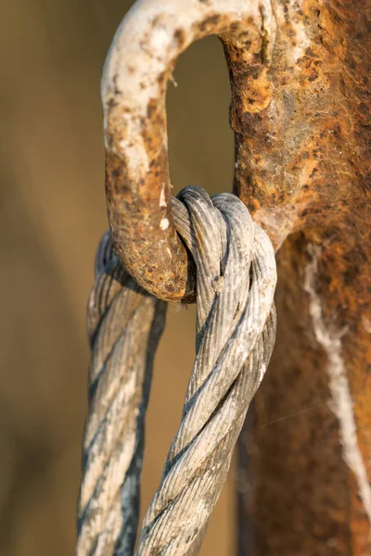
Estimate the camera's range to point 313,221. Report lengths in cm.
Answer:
25.4 centimetres
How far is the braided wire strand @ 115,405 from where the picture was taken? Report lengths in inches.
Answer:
10.1 inches
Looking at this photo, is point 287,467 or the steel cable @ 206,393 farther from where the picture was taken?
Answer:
point 287,467
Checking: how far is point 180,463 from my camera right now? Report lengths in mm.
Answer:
223 millimetres
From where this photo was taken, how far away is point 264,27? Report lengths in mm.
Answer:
221 millimetres
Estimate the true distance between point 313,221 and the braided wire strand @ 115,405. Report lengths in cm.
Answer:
6.6 centimetres
